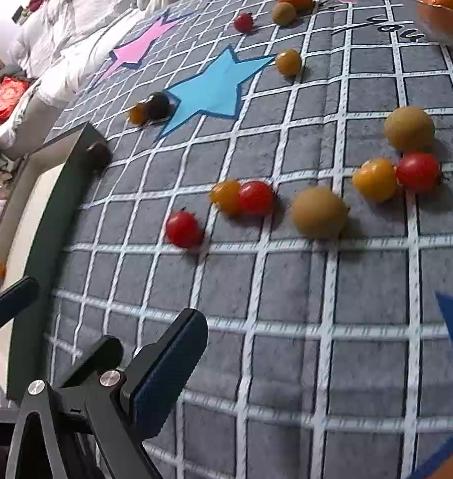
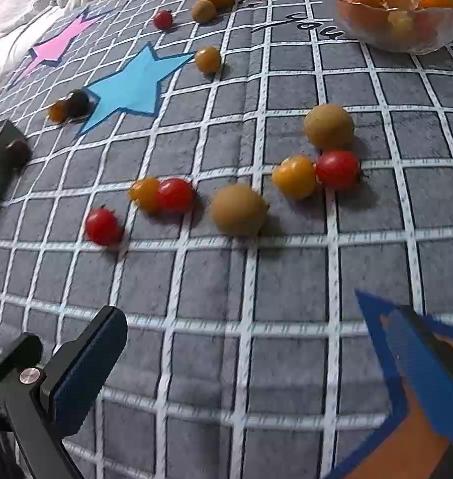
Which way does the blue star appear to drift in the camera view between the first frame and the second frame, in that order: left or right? Left
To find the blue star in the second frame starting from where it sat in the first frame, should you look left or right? Left
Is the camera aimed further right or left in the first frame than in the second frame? Left
